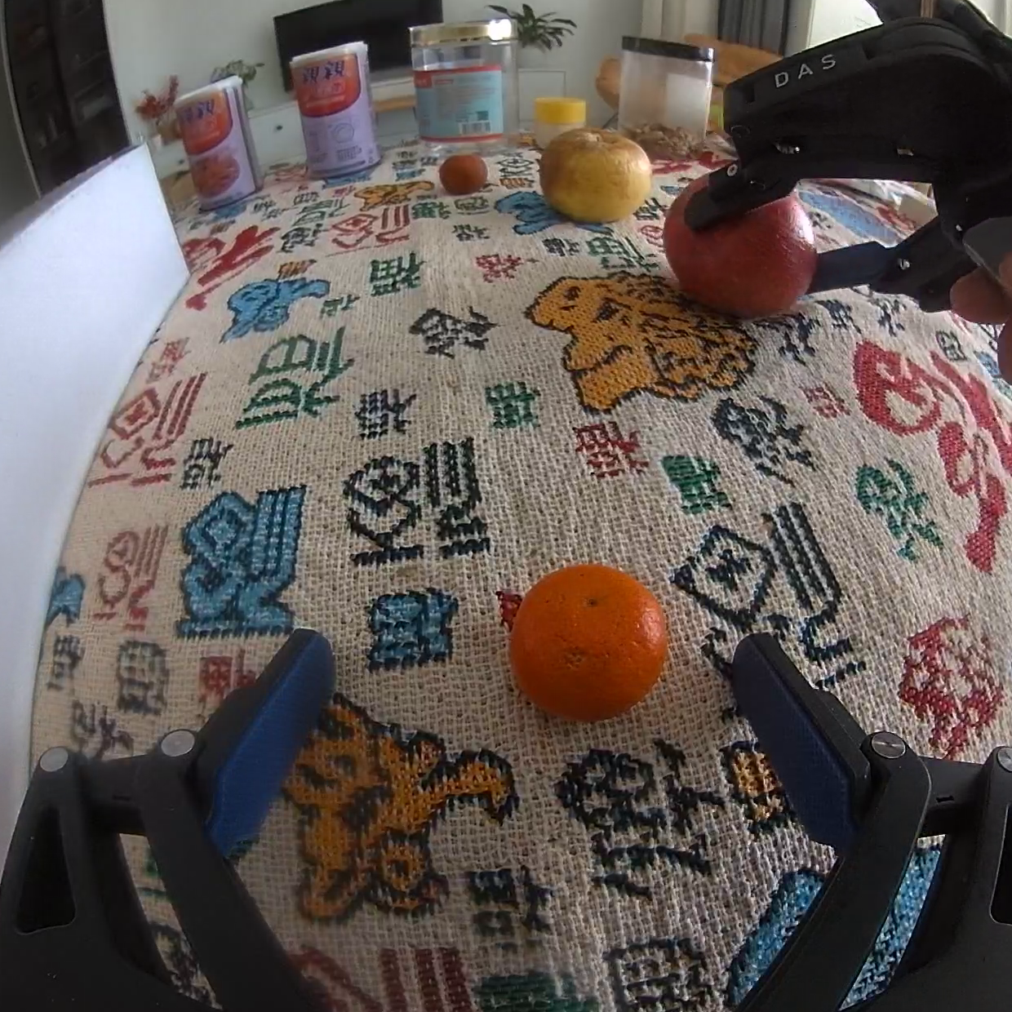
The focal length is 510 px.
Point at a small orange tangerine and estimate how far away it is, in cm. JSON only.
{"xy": [587, 647], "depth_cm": 9.2}
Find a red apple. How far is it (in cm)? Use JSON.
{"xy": [750, 264], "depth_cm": 16.6}
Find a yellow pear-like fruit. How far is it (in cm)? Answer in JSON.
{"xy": [596, 175], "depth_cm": 22.7}
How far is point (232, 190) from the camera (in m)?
0.329
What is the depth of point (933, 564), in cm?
12.5
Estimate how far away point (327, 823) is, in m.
0.089
